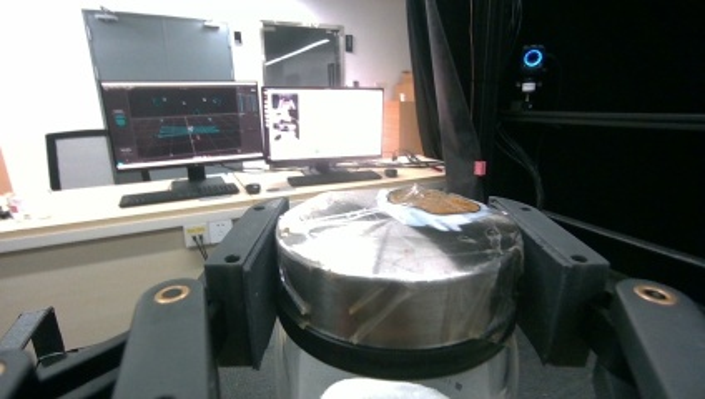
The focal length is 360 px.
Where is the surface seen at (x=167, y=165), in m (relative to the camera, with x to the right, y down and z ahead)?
(-0.794, -0.151, 1.546)

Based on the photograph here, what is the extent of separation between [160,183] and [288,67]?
6.104 feet

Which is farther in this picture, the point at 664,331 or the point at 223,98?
the point at 223,98

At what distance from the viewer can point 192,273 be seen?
1.330 meters

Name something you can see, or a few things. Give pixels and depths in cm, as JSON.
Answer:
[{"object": "shiny round-lidded jar", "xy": [399, 256], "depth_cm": 7.0}]

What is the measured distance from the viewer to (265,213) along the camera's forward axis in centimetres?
9.2

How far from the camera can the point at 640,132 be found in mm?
1063

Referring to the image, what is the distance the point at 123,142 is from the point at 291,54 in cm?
201.3

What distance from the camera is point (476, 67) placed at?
133.4 cm

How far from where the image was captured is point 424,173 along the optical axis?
1813mm

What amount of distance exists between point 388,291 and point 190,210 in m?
1.390

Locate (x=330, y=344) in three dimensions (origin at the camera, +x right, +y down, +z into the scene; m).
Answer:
(-0.004, 0.028, 0.070)

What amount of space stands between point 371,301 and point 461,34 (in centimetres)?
151.7

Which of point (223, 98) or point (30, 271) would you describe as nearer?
point (30, 271)

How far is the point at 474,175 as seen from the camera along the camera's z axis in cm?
144.9

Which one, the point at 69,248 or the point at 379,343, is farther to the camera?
the point at 69,248

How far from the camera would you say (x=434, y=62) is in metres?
1.404

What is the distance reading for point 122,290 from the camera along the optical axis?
4.089 ft
